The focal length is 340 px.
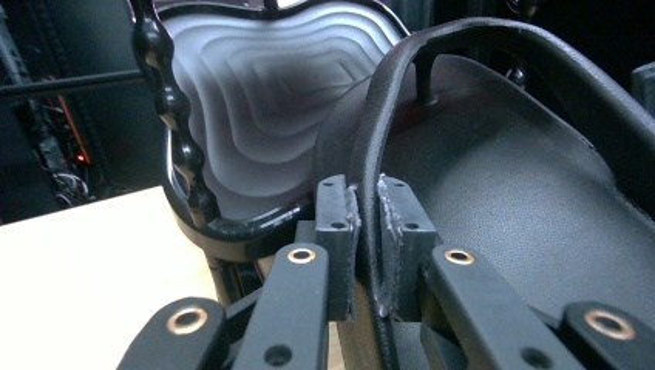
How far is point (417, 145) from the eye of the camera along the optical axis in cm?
20.0

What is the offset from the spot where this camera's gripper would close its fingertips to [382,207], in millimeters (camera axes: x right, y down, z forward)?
(5, 4, -17)

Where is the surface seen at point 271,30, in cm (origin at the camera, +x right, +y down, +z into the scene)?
(-5.9, -16.3, 35.0)

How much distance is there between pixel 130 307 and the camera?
29.1 cm

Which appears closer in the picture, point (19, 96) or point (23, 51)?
point (19, 96)

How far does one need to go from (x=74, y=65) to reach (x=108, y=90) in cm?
18.9

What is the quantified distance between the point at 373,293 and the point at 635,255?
0.162m

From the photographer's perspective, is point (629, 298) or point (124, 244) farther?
point (124, 244)

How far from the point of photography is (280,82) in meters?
0.304

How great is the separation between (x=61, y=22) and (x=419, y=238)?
1.931 metres

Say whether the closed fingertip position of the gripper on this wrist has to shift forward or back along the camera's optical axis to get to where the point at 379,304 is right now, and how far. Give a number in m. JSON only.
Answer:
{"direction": "back", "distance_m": 0.028}

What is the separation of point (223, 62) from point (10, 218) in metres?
1.244

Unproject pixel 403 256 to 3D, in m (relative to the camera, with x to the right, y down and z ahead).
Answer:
(0.018, 0.017, 0.079)

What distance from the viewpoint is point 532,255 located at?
16.3cm

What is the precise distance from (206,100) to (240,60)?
0.063 m

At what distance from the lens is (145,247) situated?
0.370m

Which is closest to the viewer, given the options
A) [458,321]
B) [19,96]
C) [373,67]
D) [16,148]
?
[458,321]

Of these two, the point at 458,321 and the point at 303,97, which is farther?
the point at 303,97

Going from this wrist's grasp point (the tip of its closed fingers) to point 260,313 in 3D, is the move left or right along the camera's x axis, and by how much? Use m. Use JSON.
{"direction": "left", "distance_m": 0.021}

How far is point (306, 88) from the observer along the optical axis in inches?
11.93

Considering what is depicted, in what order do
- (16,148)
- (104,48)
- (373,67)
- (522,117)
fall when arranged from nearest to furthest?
(522,117)
(373,67)
(16,148)
(104,48)

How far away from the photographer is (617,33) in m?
1.058

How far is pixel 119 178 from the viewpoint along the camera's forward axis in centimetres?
172.3

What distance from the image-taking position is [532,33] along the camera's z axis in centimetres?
19.7

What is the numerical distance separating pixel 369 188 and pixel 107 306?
0.303m

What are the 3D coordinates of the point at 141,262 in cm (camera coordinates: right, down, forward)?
(-19.4, 8.1, 34.6)

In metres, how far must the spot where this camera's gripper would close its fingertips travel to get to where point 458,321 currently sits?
0.059
